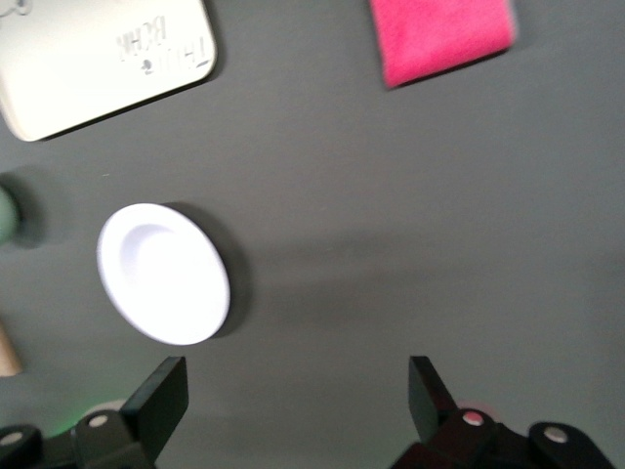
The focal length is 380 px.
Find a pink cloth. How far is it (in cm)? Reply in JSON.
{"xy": [426, 36], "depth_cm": 35.9}
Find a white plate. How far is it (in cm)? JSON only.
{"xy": [163, 276], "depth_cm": 57.2}
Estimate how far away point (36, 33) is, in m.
0.514
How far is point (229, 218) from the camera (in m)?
0.514
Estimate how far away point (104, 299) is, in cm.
64.7
